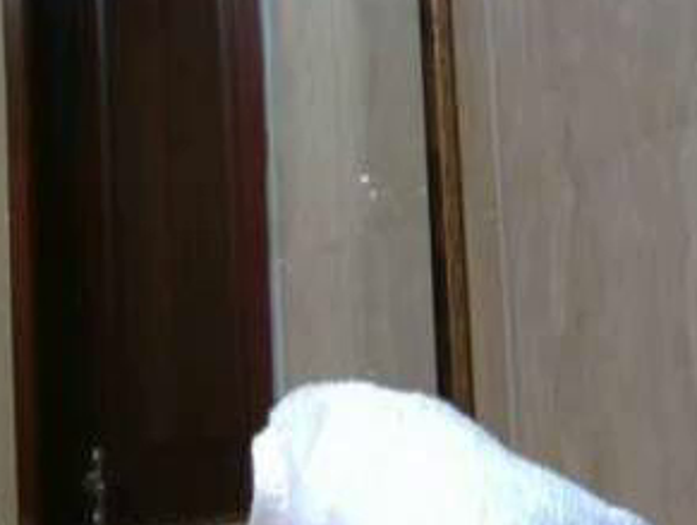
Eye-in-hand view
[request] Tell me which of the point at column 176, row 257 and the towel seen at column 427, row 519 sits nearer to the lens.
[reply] towel seen at column 427, row 519
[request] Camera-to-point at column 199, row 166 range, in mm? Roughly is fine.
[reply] 1355
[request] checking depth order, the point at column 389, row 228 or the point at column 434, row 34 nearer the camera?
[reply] point at column 434, row 34
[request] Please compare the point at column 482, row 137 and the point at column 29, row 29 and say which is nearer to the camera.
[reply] point at column 482, row 137
